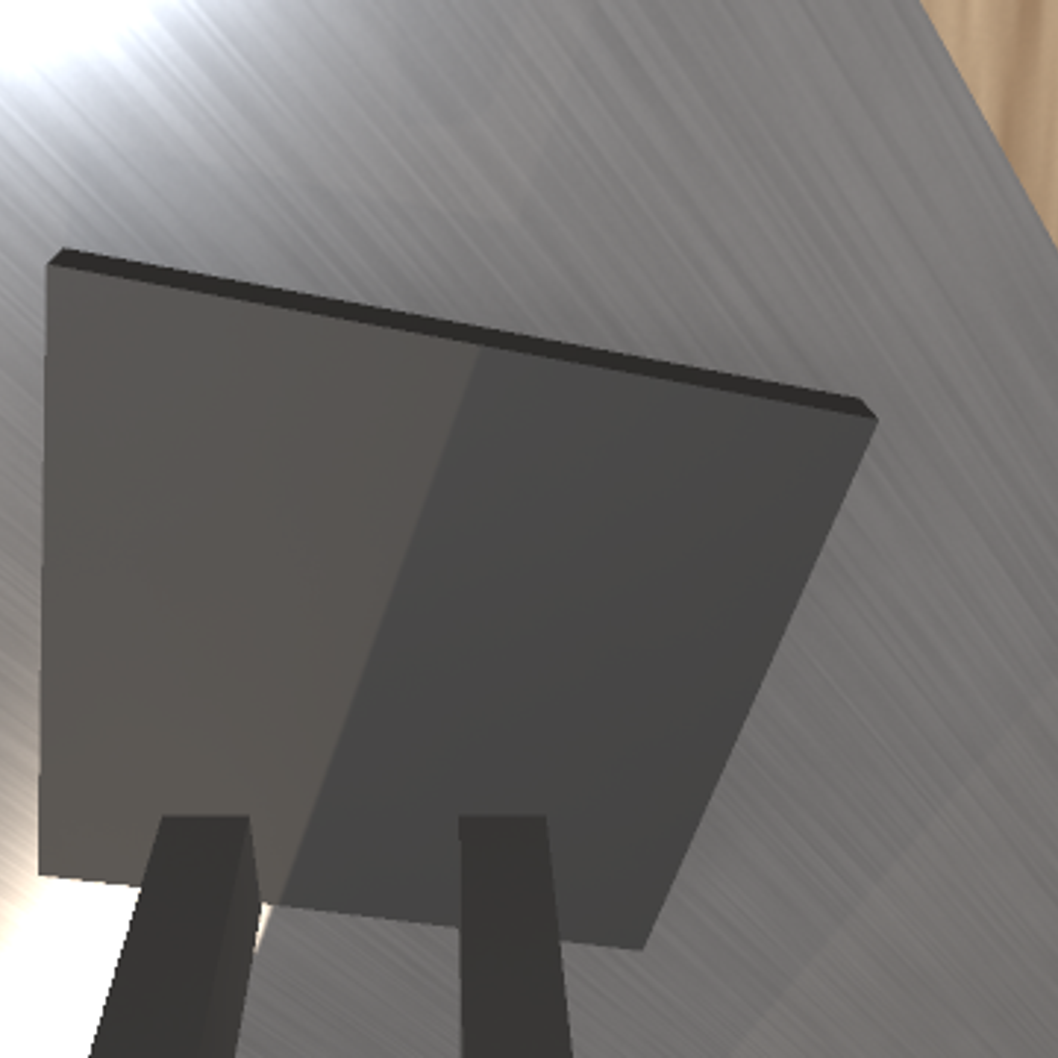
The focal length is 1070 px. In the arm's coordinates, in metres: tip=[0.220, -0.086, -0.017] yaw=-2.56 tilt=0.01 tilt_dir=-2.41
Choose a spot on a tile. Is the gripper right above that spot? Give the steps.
Tile: pixel (404, 589)
Going straight down, the gripper lands at: (371, 663)
Error right in the picture: about 0.005 m
Error up in the picture: about 0.013 m
Picture right, in the arm's axes = (cos(yaw), sin(yaw)) = (cos(-2.56), sin(-2.56)) = (-0.836, -0.549)
Picture up, in the arm's axes = (-sin(yaw), cos(yaw)) = (0.549, -0.836)
Move = error right * picture right + error up * picture up = 0.005 * (-0.836, -0.549) + 0.013 * (0.549, -0.836) = (0.003, -0.014) m
Target = tip + move = (0.220, -0.086) + (0.003, -0.014) = (0.223, -0.100) m
Length of the move = sqrt(0.003^2 + (-0.014)^2) = 0.014 m
Lined up (within 0.02 m)? 0.014 < 0.02, so yes
